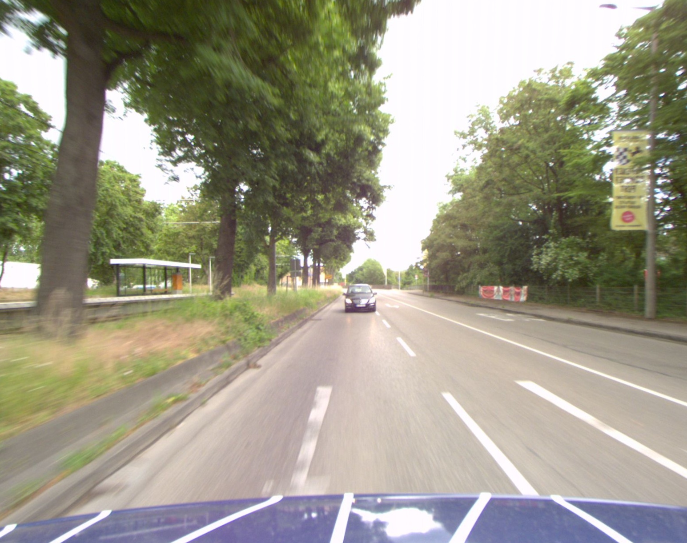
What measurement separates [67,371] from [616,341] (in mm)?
12875

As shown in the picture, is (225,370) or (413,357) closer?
(225,370)

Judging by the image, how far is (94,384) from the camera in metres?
4.57

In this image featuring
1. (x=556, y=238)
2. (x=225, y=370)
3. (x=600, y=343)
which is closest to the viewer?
(x=225, y=370)

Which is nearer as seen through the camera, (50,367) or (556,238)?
(50,367)

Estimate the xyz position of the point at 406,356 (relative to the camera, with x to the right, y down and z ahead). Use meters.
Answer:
(1.44, 1.94, 9.03)

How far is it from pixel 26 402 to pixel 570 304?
2212 cm

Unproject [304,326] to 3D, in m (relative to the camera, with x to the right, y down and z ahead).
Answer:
(-1.55, 2.23, 16.32)

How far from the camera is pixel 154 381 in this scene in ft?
17.9

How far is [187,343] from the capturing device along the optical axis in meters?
7.12

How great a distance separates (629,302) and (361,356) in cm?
1380

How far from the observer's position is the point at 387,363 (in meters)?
8.51

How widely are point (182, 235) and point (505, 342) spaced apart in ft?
140

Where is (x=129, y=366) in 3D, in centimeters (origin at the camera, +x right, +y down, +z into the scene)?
(-276, 124, 523)

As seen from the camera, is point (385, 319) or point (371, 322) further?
point (385, 319)

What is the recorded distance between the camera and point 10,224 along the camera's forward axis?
833 inches

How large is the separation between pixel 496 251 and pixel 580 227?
954 centimetres

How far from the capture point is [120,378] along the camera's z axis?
5.00 metres

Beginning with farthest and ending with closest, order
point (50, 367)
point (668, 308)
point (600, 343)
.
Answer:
point (668, 308) > point (600, 343) > point (50, 367)

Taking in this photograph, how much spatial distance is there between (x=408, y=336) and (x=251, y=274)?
60.7 m

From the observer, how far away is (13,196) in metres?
21.2

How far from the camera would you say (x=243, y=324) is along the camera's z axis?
9529 mm

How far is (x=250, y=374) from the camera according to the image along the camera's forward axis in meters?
7.69
